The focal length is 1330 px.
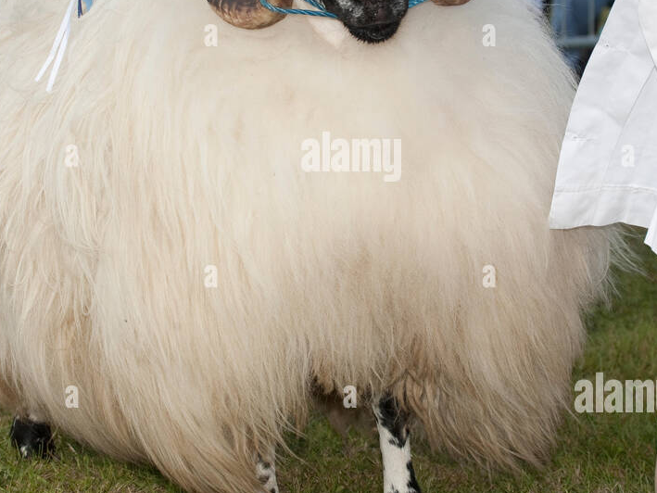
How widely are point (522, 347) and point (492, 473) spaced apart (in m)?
0.46

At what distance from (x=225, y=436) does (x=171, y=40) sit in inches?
34.9

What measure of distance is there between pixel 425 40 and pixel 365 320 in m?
0.62

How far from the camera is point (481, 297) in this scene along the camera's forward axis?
9.67ft

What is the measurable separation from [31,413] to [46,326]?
0.64 meters

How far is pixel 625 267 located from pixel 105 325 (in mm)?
1411

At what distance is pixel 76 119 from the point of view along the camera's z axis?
2986 mm

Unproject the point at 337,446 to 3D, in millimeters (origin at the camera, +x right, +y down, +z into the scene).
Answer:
(26, 561, 3762)

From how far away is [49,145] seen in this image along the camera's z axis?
3.04 m

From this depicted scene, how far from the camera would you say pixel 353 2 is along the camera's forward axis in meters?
2.66

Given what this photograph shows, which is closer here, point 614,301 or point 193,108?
point 193,108

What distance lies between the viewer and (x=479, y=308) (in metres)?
2.96

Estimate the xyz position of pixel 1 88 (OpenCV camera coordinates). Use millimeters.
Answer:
(-825, -399, 3356)

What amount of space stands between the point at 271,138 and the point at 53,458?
1338 millimetres

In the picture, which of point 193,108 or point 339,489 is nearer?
point 193,108

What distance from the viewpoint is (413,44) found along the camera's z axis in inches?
112

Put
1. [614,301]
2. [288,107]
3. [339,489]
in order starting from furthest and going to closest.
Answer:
[614,301], [339,489], [288,107]

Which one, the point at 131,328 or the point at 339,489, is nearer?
the point at 131,328

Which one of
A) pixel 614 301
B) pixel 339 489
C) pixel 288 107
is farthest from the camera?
pixel 614 301

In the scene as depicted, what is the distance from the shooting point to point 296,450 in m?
3.70

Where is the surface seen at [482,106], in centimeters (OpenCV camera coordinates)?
(34, -31, 293)

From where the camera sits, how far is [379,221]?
9.19ft

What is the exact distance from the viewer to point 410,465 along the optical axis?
3.24 metres
